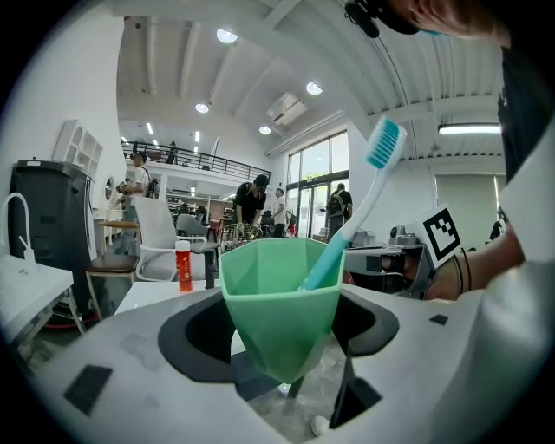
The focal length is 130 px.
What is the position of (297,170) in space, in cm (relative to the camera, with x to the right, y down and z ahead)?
(86.8, -255.2, 626.2)

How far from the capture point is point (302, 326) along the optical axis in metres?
0.066

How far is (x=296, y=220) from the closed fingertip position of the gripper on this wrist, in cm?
605.1

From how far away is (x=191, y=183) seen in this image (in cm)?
561.8

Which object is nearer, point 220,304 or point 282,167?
point 220,304

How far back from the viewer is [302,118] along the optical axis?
5.006 meters

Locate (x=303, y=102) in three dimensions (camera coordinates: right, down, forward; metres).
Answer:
(0.952, -4.660, 4.046)

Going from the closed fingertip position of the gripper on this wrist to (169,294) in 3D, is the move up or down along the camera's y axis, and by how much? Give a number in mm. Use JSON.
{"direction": "down", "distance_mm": 241}

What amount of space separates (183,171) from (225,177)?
6.084 ft

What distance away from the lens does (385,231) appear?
9.718 ft

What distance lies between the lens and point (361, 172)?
349.8 cm

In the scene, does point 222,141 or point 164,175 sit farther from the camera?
point 222,141

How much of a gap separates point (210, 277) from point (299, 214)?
577.3 cm

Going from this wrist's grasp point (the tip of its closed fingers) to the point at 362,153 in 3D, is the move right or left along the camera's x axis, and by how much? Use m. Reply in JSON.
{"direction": "right", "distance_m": 2.592}

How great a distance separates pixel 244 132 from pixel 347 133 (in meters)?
4.917

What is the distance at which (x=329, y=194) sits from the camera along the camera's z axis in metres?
4.906

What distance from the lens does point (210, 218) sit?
6.130 m

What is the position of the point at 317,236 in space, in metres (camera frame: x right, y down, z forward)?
(1.240, 0.489, 4.139)

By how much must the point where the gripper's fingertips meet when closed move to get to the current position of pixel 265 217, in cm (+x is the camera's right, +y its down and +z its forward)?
(-45.0, -18.4, 403.8)

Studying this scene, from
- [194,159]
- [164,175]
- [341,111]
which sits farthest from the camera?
[194,159]

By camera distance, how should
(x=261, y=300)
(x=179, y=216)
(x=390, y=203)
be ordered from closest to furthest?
(x=261, y=300) → (x=179, y=216) → (x=390, y=203)

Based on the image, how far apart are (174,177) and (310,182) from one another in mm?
5927

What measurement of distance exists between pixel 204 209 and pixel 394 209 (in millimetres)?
6317

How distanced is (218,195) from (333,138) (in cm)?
640.2

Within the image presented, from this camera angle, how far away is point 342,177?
434.4 cm

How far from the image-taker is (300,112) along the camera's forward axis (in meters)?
4.298

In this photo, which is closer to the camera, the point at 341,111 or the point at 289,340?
the point at 289,340
